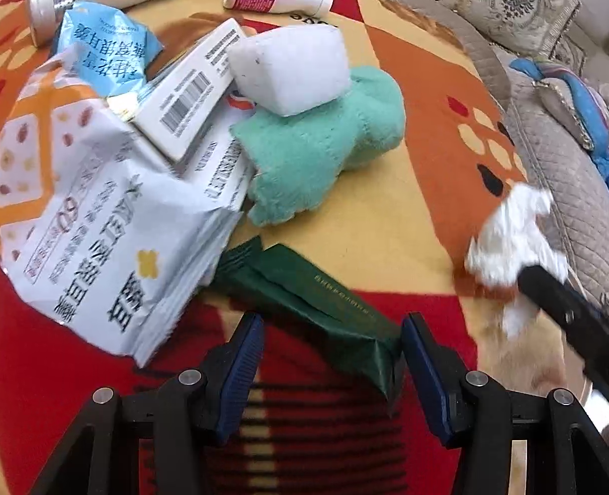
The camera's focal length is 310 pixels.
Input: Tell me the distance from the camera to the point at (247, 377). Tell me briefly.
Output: It's about 0.09 meters away.
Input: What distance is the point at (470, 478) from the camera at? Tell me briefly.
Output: It's about 0.04 meters away.
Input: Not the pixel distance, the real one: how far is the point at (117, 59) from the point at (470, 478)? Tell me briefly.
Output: roughly 0.24 meters
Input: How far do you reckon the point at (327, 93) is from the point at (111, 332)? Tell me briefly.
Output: I'd say 0.13 meters.
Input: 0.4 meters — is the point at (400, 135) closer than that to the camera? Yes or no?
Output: Yes
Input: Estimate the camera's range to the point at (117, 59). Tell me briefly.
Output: Roughly 0.14 meters from the viewpoint.
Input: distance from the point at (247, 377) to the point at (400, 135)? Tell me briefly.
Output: ~0.14 meters
